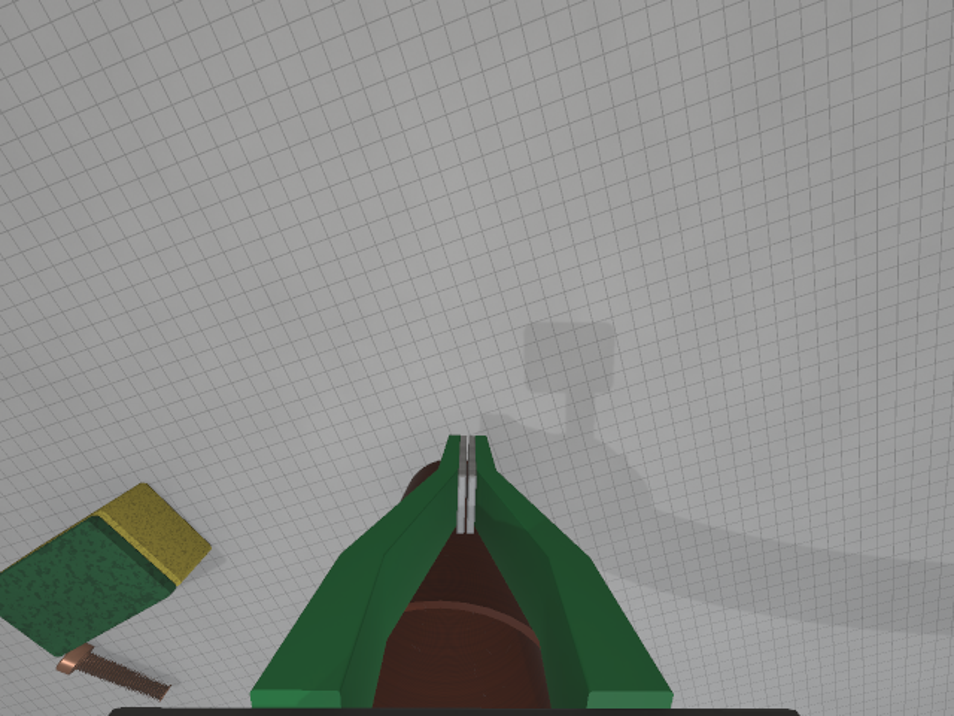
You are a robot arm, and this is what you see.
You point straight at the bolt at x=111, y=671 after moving 24.3 cm left and 19.0 cm down.
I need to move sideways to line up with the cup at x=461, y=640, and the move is 0.3 cm left.
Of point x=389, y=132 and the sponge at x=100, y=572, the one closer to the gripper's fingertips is point x=389, y=132.
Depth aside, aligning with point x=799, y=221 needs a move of 16.2 cm right and 9.8 cm up.
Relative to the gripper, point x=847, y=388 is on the right.
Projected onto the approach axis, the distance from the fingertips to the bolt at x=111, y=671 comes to 5.7 cm.
